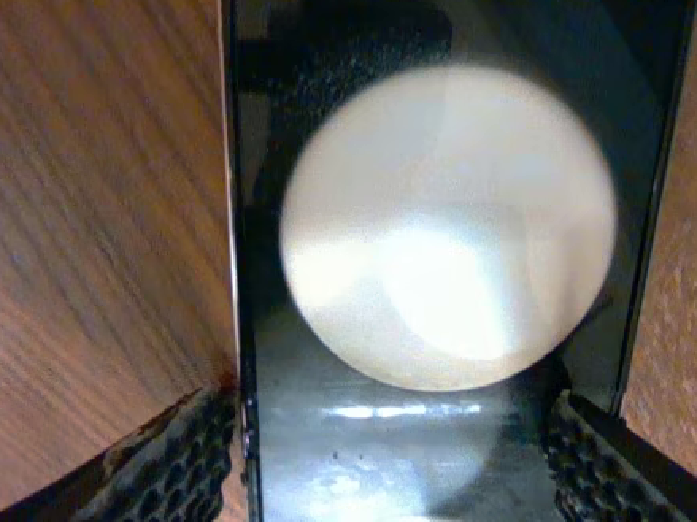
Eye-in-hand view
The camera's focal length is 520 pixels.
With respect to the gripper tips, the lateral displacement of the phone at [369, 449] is 0.005 meters to the left.
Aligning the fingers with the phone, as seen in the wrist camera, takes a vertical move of 0.008 meters down.
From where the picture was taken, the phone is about 0.099 meters away.
